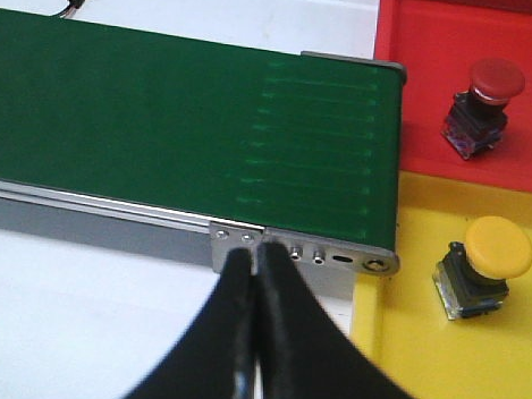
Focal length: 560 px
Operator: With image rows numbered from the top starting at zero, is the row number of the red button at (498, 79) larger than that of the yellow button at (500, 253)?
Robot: No
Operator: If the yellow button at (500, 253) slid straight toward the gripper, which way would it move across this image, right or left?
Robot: Left
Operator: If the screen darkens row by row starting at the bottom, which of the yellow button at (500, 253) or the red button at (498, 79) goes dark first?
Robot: The yellow button
